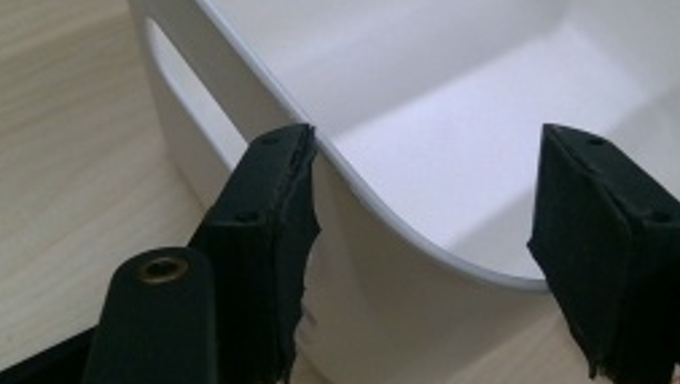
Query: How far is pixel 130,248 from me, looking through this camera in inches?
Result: 9.7 in.
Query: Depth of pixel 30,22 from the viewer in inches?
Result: 11.6 in.
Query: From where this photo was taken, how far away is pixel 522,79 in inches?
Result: 12.4 in.
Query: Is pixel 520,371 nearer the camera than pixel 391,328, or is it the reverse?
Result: Pixel 391,328.
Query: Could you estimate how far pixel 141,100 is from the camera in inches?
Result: 11.1 in.
